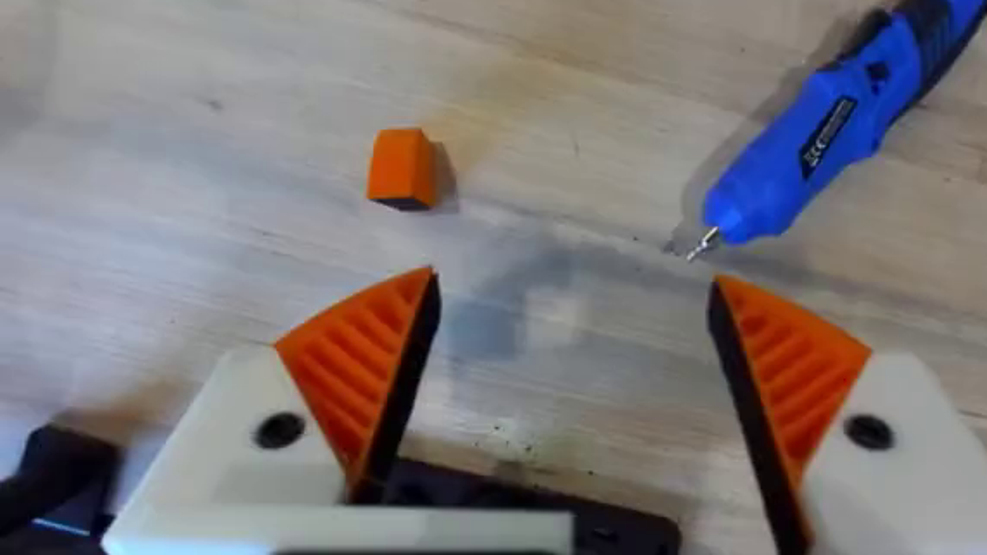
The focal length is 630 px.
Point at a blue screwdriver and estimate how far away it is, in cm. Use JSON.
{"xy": [908, 40], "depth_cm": 34.0}
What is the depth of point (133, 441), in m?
0.35
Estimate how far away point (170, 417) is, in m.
0.35
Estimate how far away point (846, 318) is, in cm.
38.1
